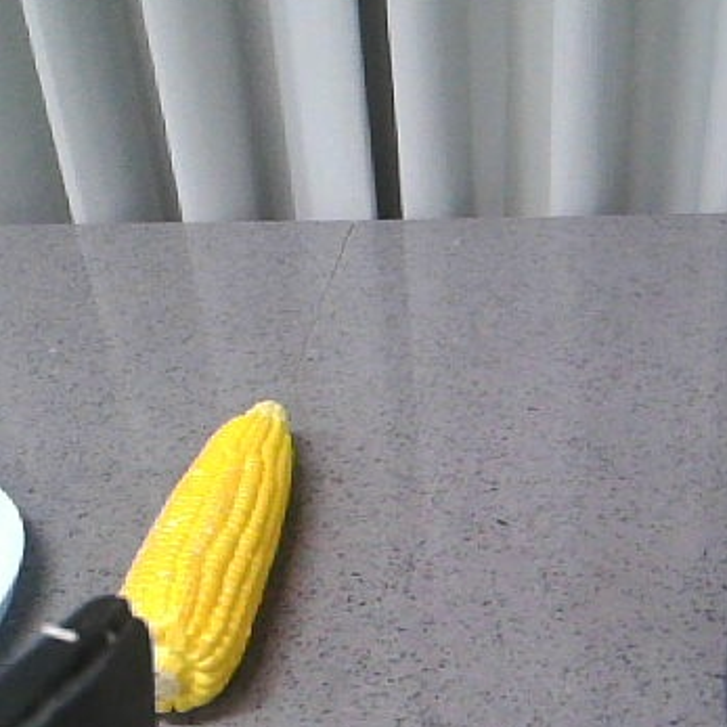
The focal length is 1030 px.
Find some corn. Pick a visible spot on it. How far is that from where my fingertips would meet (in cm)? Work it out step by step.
Where the fingertips would meet: pixel (453, 663), depth ≈ 11.7 cm
Corn: pixel (193, 583), depth ≈ 37.2 cm
Forward = object depth - fingertip depth = 37.2 - 11.7 = 25.5 cm
Right of the fingertips ≈ -8.7 cm
Down from the fingertips ≈ 4.1 cm
Straight-line distance = sqrt(forward^2 + right^2 + down^2) = sqrt(25.5^2 + (-8.7)^2 + 4.1^2) = 27.3 cm
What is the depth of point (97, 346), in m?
0.630
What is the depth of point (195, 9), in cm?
72.9
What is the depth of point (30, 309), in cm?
68.0
